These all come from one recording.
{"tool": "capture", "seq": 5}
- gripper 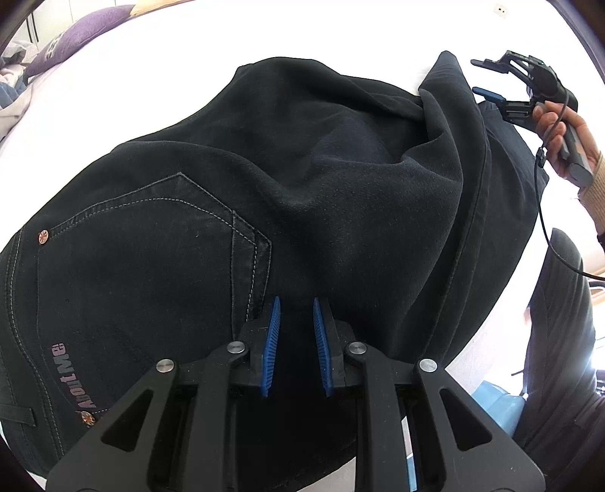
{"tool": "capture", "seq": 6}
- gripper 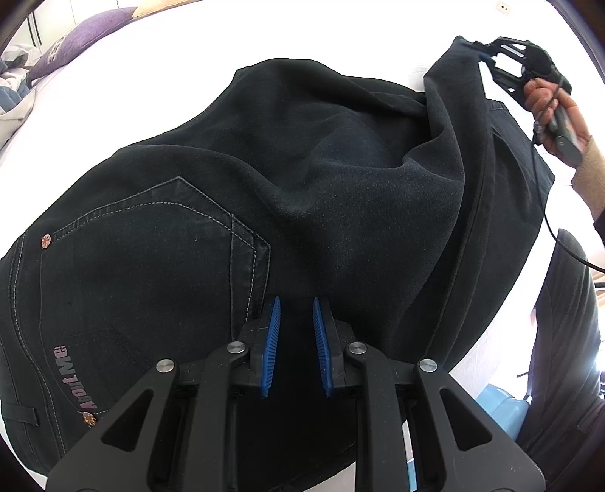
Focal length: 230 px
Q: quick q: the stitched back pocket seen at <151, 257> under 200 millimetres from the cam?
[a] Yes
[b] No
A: [a] Yes
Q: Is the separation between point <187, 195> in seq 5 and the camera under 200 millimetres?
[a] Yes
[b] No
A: [a] Yes
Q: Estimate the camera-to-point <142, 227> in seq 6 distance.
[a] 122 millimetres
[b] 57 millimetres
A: [a] 122 millimetres
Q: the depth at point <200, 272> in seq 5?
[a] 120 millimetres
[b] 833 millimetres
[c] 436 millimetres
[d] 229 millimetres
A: [a] 120 millimetres
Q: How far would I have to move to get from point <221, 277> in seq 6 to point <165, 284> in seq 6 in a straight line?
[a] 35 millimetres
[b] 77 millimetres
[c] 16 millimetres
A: [a] 35 millimetres
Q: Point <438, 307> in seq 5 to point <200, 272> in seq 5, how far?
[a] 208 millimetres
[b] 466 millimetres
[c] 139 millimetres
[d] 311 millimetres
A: [c] 139 millimetres
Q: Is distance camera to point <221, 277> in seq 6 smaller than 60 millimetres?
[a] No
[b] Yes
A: [a] No
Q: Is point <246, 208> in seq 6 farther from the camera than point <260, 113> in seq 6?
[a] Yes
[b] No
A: [b] No
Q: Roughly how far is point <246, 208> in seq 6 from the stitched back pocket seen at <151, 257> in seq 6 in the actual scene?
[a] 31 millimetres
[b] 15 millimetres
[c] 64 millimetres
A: [c] 64 millimetres
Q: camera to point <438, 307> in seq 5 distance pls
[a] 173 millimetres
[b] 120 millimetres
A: [b] 120 millimetres
